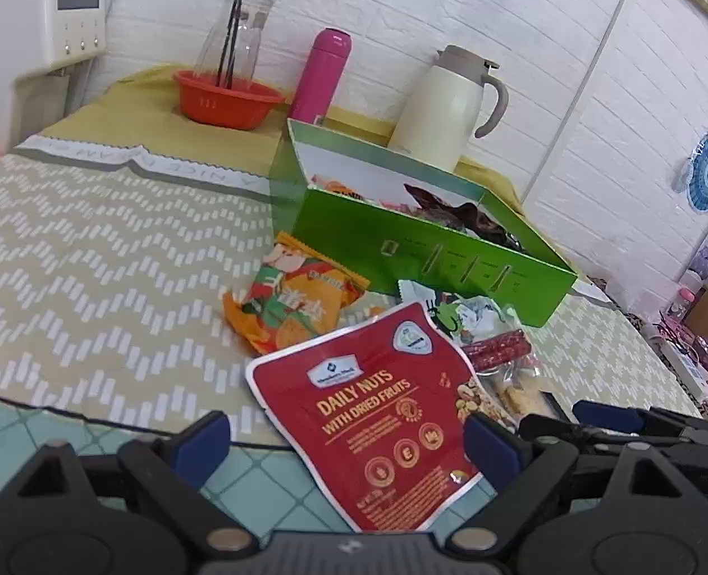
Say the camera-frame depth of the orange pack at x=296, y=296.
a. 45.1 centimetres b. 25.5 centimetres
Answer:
b
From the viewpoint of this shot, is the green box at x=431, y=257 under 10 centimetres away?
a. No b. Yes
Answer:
a
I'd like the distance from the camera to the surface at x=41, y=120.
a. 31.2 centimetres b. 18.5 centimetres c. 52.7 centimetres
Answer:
c
